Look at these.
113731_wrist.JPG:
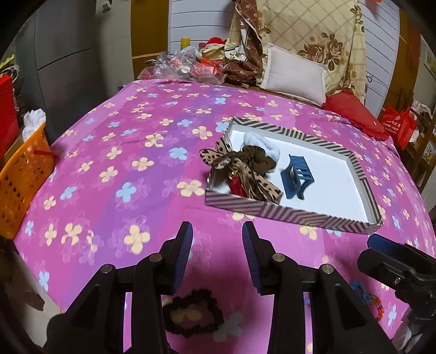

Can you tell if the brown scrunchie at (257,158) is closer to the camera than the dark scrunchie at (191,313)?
No.
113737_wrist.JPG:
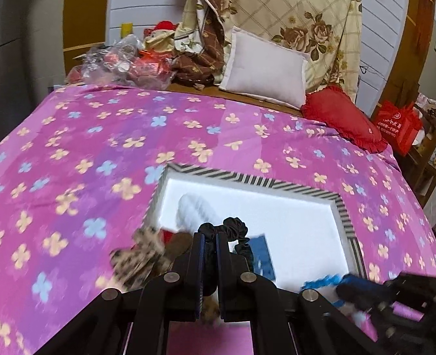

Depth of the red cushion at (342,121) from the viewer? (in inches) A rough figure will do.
27 inches.
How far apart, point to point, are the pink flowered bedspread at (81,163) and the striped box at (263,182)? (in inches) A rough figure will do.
14 inches.
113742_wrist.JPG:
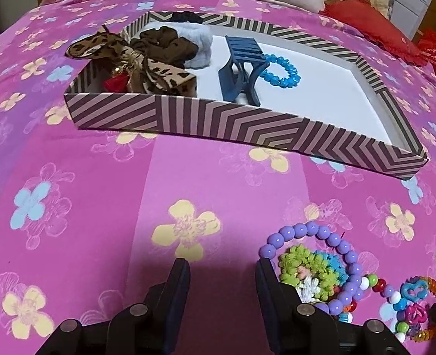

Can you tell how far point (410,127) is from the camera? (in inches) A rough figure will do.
8 inches.
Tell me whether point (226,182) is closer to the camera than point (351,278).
No.
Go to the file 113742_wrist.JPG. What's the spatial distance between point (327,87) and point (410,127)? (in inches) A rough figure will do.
5 inches.
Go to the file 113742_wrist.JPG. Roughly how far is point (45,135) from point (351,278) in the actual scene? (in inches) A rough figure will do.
10 inches.
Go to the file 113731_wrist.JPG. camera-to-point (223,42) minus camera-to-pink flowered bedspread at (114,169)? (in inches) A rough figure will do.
20 inches.
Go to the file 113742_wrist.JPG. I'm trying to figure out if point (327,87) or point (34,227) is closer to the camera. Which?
Point (34,227).
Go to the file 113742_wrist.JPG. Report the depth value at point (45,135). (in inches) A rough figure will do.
7 inches.
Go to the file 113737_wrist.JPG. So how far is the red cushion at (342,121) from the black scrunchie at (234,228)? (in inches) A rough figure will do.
30 inches.
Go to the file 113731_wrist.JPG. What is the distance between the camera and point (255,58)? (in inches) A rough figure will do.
30 inches.
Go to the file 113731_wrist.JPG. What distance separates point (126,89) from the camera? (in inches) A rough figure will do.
22 inches.
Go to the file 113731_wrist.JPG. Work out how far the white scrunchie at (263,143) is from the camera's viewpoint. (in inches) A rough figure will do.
11 inches.
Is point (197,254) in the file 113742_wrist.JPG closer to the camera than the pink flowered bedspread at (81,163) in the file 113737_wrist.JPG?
Yes.
